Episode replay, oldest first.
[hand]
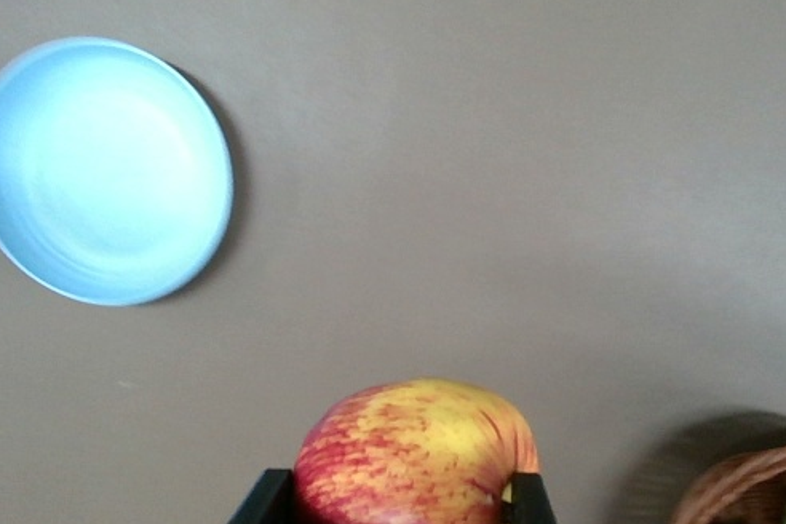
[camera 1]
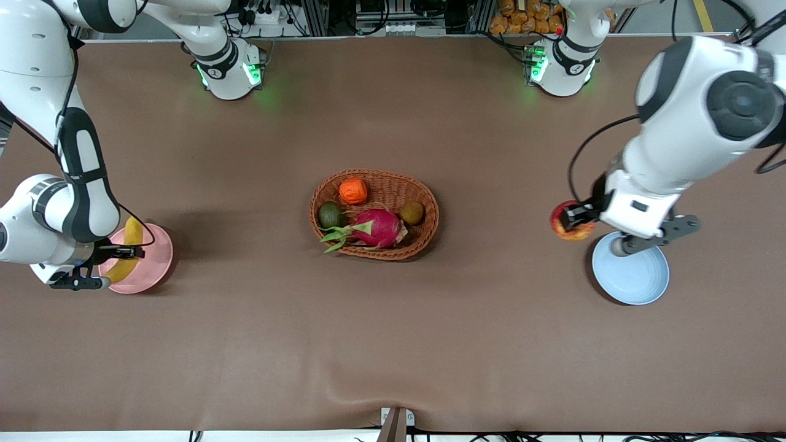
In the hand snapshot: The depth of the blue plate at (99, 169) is 483 mm.
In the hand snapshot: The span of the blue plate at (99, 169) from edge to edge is 202 mm.
